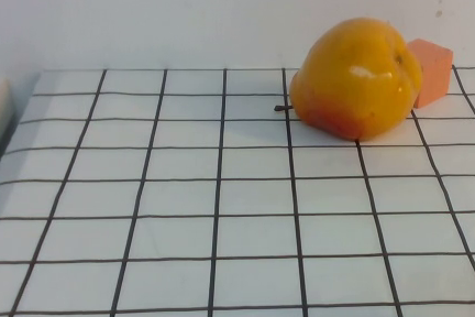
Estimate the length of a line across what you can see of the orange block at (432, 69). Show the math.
Actual span ~ 4.5 cm
Opposite edges: (429, 42), (436, 100)
Span in pixels = sqrt((436 - 429)**2 + (100 - 42)**2) = 58 px
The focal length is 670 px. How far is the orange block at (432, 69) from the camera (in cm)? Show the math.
Distance = focal length * actual span / span in pixels = 670 * 4.5 / 58 = 52.0 cm
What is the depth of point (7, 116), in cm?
54.2
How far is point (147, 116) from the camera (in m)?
0.504
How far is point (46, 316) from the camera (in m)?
0.340
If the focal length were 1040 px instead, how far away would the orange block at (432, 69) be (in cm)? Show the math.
Distance = focal length * actual span / span in pixels = 1040 * 4.5 / 58 = 80.7 cm
